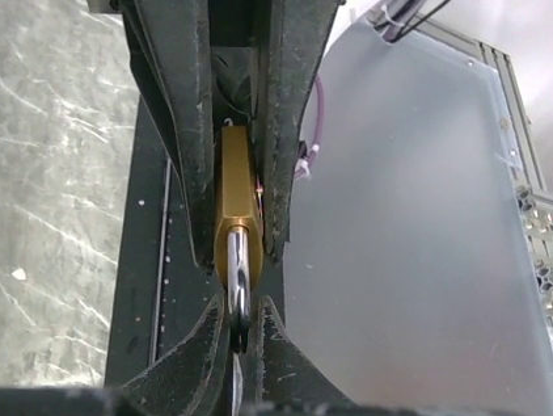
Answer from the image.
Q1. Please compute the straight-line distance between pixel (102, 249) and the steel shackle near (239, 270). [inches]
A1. 13.0 inches

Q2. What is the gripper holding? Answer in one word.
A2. Padlock

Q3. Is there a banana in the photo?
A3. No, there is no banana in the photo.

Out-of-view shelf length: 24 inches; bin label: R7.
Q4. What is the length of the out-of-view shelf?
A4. 24 inches

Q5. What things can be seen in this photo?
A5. There are dark gripper fingers, a brass-coloured padlock with a shiny metal shackle, a pale grey panel, a purple cable, a metal frame and a grey streaked floor.

